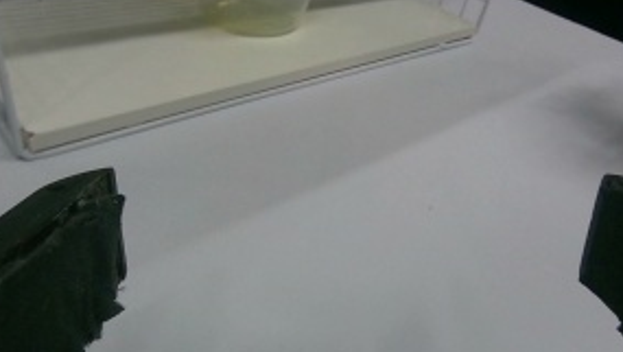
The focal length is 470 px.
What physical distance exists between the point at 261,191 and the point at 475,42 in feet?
1.030

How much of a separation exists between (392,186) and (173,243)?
0.118 meters

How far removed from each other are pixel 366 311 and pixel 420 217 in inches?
2.71

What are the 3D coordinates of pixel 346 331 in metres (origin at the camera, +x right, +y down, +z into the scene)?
(0.013, 0.059, 0.179)

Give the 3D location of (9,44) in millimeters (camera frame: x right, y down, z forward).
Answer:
(-172, -75, 265)

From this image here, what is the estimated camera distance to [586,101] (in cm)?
39.1

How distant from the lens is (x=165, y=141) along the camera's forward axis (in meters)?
0.248

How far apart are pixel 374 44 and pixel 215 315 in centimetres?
26.0

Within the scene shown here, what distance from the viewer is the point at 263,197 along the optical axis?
0.749 feet

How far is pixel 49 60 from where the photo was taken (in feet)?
0.857

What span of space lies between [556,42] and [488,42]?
93 millimetres

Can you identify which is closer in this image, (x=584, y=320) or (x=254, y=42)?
(x=584, y=320)

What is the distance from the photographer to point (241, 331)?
0.561 ft

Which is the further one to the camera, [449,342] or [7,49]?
[7,49]

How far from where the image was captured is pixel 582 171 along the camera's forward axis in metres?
0.304

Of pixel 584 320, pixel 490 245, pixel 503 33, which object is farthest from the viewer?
pixel 503 33

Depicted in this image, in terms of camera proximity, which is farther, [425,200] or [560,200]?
[560,200]

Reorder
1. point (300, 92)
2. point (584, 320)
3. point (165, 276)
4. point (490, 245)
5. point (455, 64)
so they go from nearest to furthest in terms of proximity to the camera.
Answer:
point (165, 276), point (584, 320), point (490, 245), point (300, 92), point (455, 64)

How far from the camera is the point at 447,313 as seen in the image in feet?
0.638

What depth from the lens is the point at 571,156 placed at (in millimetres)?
316

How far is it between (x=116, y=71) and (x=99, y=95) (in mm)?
27

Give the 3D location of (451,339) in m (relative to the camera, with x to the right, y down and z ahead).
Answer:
(0.054, 0.064, 0.185)

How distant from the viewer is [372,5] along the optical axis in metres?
0.434
